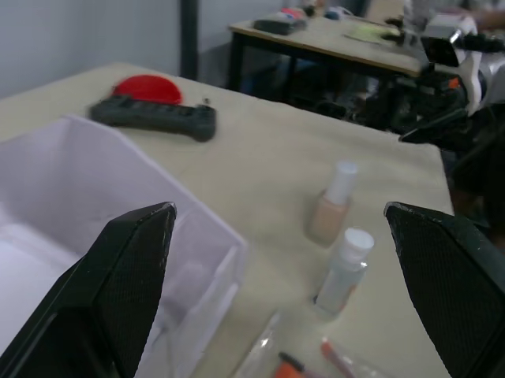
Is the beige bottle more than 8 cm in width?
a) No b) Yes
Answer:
a) No
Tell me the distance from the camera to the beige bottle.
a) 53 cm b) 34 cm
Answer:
b) 34 cm
